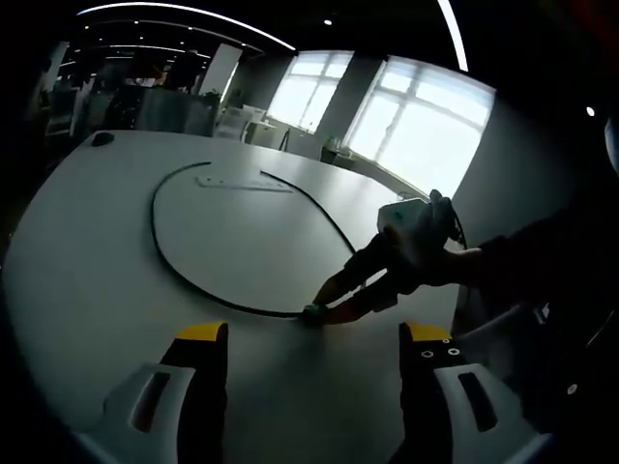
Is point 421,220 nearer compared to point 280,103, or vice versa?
point 421,220

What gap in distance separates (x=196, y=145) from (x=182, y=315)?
2.411 feet

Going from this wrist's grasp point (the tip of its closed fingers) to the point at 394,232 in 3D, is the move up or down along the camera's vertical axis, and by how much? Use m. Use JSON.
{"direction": "up", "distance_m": 0.060}

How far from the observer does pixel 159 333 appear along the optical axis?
137 millimetres

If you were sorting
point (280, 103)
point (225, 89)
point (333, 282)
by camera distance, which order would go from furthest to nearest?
point (225, 89), point (280, 103), point (333, 282)

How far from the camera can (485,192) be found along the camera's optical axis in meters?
1.597

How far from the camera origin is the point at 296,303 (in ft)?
0.853

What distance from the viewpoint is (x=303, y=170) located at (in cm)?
95.1

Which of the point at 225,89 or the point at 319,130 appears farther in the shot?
the point at 225,89

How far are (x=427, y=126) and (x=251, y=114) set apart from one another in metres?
2.439

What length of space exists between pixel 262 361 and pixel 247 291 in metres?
0.094

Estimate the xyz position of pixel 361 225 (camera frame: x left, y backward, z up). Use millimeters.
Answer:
(-152, -630, 24)

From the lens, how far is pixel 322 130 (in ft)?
10.331

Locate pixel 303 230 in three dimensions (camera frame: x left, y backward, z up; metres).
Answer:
(0.020, -0.441, 0.006)

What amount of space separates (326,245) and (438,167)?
2.290 metres

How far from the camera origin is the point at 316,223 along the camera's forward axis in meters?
0.500

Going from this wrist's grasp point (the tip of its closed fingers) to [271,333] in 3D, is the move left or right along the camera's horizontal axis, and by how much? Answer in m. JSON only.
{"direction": "left", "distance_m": 0.049}

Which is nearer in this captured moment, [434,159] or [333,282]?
[333,282]

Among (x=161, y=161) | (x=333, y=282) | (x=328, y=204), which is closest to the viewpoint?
(x=333, y=282)

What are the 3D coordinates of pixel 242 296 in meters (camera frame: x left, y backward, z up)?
(0.085, -0.231, -0.076)

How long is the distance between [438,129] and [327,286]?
2.623 m

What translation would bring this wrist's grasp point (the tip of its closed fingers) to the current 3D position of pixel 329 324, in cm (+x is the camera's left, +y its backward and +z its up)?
(-1.8, -13.0, -5.9)

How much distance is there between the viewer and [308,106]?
133.04 inches

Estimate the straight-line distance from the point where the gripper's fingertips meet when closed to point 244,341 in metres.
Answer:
0.112

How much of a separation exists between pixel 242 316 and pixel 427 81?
3157 mm

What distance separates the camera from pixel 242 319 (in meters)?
0.203

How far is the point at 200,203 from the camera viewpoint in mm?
354
